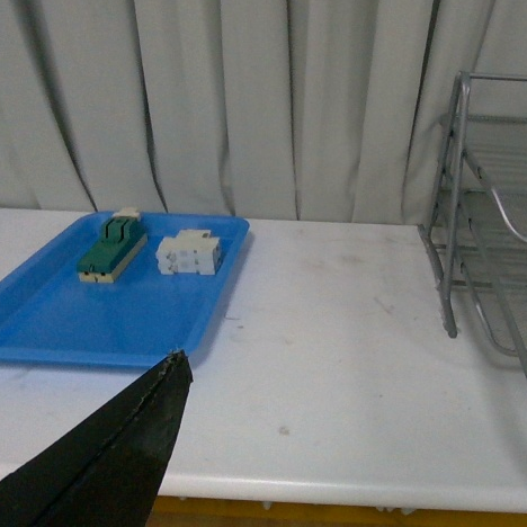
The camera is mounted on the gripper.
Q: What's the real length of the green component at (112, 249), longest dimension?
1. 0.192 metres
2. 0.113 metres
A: 2.
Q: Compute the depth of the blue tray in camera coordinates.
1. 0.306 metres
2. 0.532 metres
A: 2.
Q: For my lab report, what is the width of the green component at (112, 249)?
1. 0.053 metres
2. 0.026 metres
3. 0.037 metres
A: 1.
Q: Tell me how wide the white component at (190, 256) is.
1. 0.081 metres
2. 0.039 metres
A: 1.
